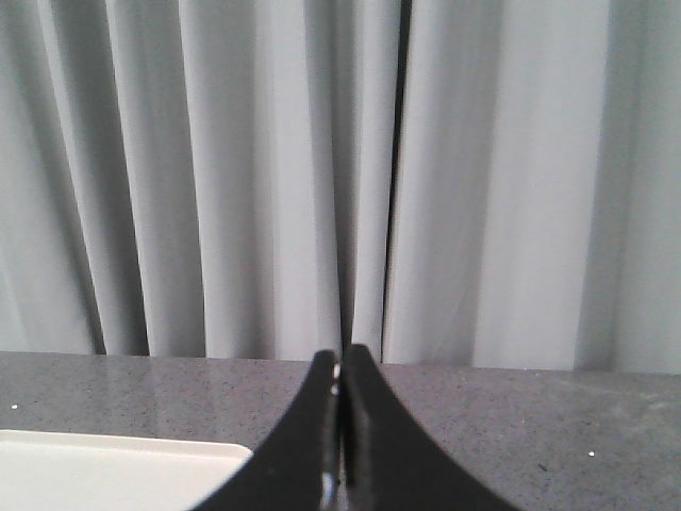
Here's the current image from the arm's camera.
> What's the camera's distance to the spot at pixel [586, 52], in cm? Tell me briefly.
The spot at pixel [586, 52] sits about 56.3 cm away.
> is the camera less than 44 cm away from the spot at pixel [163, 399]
no
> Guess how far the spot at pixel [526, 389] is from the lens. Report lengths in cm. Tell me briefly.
Approximately 60.4 cm.
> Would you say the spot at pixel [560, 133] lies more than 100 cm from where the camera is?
no
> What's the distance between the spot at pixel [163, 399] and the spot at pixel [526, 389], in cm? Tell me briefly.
Best guess: 41.8 cm.
